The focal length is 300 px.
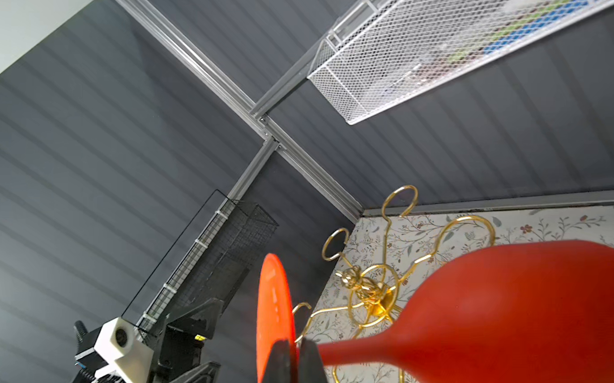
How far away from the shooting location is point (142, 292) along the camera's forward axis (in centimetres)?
72.5

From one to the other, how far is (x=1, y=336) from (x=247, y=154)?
659 mm

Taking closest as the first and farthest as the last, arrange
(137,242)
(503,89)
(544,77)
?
(544,77) < (503,89) < (137,242)

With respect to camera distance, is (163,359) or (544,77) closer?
(163,359)

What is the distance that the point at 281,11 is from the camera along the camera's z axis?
57.3 cm

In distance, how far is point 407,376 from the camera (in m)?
0.567

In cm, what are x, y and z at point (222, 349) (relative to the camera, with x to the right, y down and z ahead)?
(-23.1, 40.0, 81.3)

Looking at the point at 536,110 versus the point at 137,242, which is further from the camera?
the point at 137,242

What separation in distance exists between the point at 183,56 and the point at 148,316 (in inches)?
25.15

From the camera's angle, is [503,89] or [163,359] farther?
[503,89]

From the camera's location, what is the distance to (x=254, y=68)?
0.755 meters

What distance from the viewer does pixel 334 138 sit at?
2.669ft

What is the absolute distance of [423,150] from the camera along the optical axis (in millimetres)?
674

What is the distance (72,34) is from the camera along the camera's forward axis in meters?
0.699

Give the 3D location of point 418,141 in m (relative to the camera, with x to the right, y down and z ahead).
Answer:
(0.239, -0.102, 0.662)

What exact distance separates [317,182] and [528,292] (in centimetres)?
88.0

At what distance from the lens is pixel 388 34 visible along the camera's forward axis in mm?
386

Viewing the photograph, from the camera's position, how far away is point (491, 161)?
0.599 m

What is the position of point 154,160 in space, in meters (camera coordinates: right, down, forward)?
(-0.398, -0.077, 0.765)

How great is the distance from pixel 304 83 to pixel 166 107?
0.383m

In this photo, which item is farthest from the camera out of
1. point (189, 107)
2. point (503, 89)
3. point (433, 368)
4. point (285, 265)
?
point (285, 265)

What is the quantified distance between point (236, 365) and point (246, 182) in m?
0.475

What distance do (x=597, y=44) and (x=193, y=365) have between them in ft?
2.067
